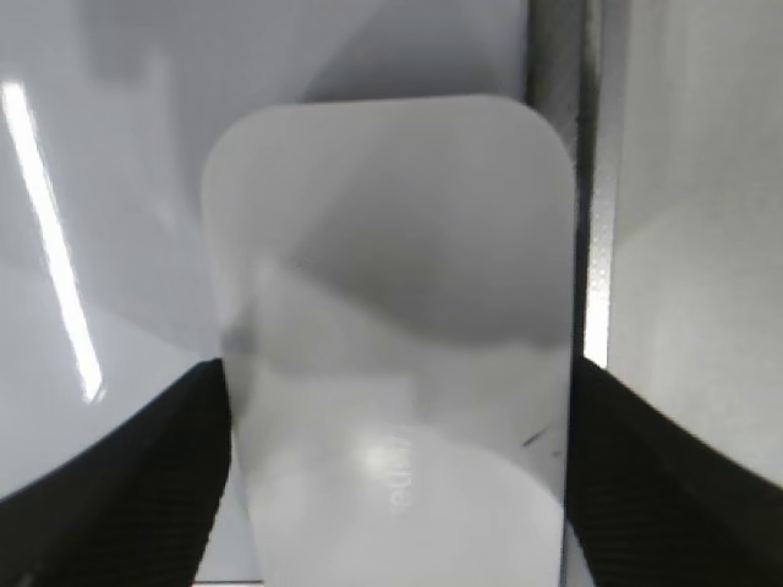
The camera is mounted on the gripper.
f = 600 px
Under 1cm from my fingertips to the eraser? Nope.
